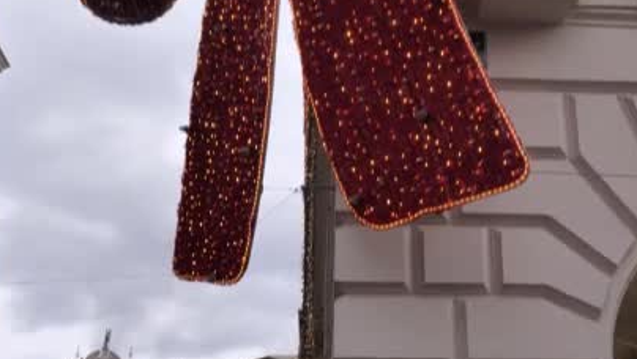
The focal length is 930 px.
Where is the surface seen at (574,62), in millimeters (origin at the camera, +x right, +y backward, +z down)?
(1613, -5772, -740)

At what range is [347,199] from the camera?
453 cm

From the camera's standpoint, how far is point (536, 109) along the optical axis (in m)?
5.63

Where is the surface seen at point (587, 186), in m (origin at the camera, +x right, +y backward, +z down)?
(1.62, -5.49, 0.04)

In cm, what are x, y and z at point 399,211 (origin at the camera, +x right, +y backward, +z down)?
(39, -445, 16)

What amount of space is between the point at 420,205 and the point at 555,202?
1.39 metres

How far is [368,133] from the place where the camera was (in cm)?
453

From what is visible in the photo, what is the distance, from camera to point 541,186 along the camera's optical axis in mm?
5457

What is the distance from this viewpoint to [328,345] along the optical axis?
18.6 feet

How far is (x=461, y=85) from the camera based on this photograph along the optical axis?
14.4ft

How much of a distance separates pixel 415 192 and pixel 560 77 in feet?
5.96

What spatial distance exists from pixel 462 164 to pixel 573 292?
140cm

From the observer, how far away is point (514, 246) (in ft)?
17.4

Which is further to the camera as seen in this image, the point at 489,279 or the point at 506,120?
the point at 489,279

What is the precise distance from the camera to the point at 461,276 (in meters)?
5.22

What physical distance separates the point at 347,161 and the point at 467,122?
0.63m

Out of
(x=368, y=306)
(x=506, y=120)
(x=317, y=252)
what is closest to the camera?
(x=506, y=120)

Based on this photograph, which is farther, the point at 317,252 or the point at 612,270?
the point at 317,252

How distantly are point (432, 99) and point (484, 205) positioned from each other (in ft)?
3.84

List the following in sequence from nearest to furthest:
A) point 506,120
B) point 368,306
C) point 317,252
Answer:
point 506,120
point 368,306
point 317,252

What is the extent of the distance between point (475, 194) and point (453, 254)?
1.02 m

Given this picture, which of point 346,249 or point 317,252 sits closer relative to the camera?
point 346,249

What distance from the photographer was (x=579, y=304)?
525cm
